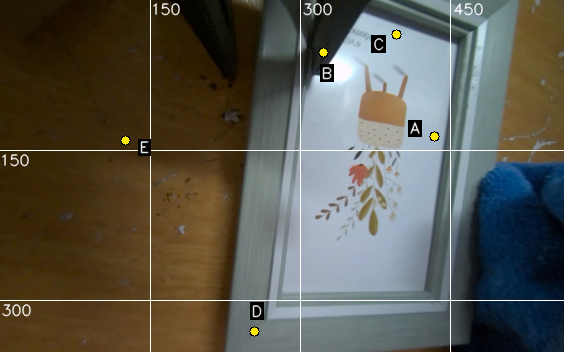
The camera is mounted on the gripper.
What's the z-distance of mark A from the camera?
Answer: 4.5 in.
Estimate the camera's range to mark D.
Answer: 3.7 in.
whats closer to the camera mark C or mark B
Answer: Mark B.
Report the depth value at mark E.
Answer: 3.5 in.
